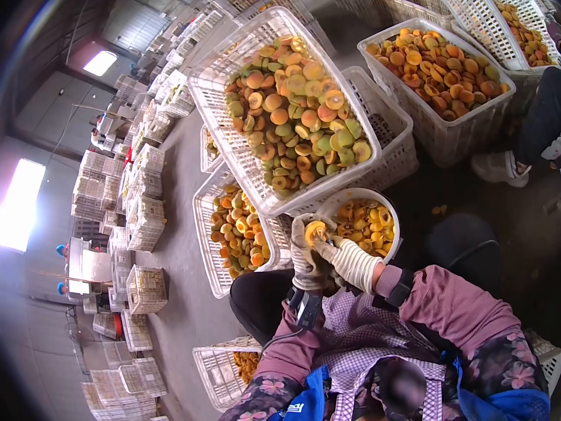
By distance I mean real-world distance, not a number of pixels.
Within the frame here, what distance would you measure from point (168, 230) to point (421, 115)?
2038 mm

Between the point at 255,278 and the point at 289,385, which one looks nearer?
the point at 289,385

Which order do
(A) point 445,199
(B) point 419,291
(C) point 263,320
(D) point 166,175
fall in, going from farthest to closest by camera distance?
(D) point 166,175 → (A) point 445,199 → (C) point 263,320 → (B) point 419,291

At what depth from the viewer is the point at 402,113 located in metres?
0.48

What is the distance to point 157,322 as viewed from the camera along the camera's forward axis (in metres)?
1.71

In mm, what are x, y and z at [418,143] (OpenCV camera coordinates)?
(543, -277, 705)

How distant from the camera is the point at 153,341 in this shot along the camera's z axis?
1.82m

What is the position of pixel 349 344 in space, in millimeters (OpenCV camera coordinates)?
(134, 276, 361)

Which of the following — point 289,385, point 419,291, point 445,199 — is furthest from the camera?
point 445,199

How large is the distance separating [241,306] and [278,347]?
0.14 meters

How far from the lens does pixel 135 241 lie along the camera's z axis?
1815mm

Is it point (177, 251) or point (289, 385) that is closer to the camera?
point (289, 385)

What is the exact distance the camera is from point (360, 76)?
615 millimetres

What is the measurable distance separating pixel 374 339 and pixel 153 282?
1.85 m

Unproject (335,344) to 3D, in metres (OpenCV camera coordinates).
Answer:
(0.111, 0.294, 0.395)

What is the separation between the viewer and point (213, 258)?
0.88m

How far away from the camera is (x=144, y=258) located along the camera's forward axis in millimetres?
2141

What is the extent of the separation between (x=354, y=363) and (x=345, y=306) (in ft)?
0.60

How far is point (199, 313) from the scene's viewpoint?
48.71 inches

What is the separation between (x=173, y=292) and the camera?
149.5 cm

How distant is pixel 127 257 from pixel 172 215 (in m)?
1.65

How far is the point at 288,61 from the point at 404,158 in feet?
1.51
